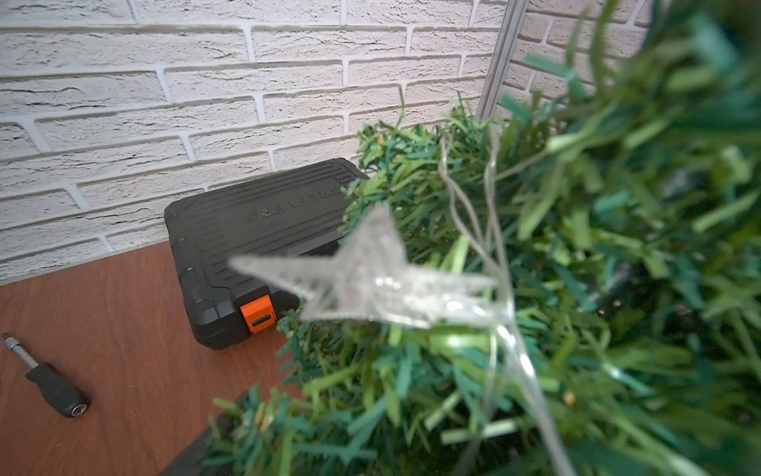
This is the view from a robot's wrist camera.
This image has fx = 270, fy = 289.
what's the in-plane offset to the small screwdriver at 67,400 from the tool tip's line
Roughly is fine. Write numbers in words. left thirty-four centimetres / down nineteen centimetres
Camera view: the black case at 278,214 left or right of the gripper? left
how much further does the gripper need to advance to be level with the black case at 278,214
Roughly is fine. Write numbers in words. thirty-seven centimetres
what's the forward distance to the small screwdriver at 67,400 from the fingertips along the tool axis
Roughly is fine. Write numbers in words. thirteen centimetres
